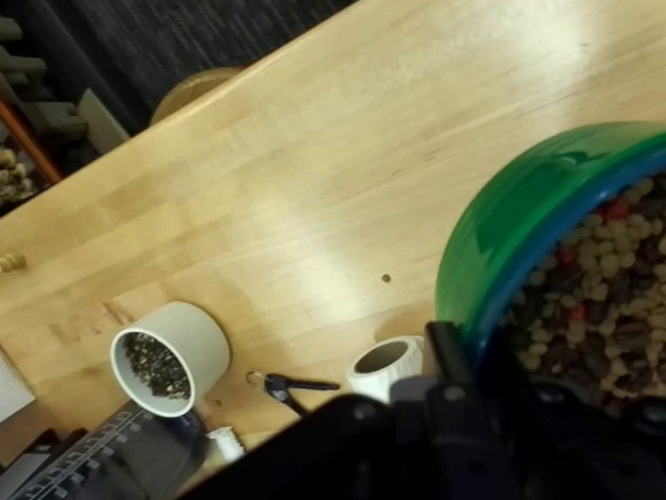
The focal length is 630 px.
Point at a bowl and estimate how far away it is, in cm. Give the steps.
Position in the image: (177, 325)
Edges: (129, 396), (209, 316)
Span in pixels = √((209 − 129)² + (396 − 316)²) = 113 px
Actual span ≈ 9.5 cm
Depth = focal length × actual span ÷ span in pixels = 630 × 9.5 ÷ 113 = 53.0 cm
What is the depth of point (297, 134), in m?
0.42
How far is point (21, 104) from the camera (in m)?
1.50
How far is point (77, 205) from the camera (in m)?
0.54
